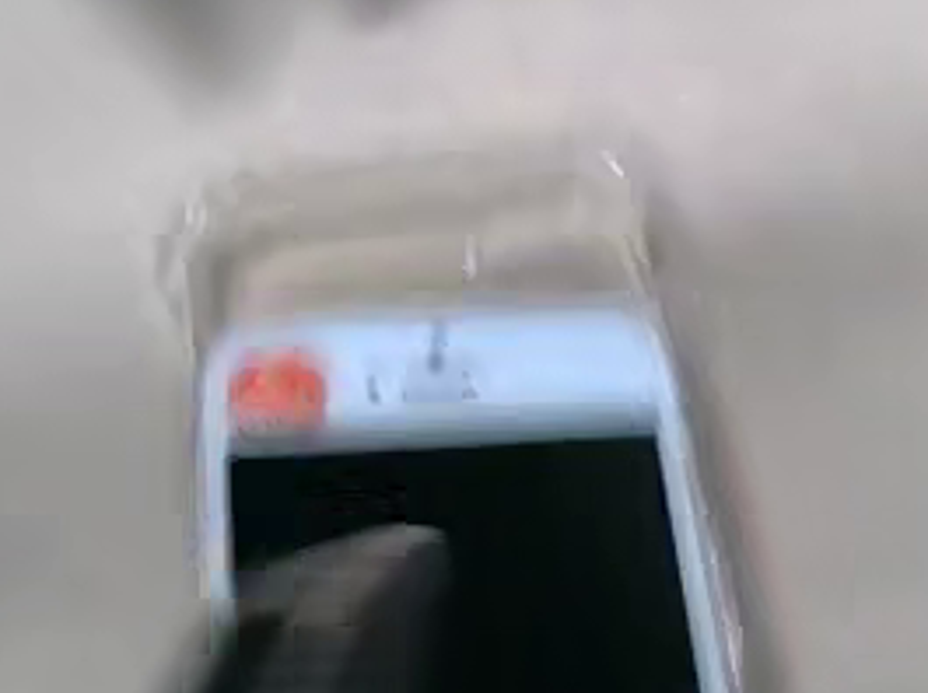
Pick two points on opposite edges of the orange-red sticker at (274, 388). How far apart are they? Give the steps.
Actual size ≈ 1.2 cm
Edge pixels: (229, 388), (327, 388)
Apparent size = 327 - 229 = 98 px
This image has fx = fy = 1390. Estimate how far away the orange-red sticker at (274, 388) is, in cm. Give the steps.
Distance = focal length * actual size / apparent size = 1390 * 1.2 / 98 = 17.0 cm
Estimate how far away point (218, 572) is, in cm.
15.9
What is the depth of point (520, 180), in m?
0.185
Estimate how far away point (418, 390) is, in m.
0.163
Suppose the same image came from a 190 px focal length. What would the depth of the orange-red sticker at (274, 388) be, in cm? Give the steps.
Distance = focal length * actual size / apparent size = 190 * 1.2 / 98 = 2.3 cm
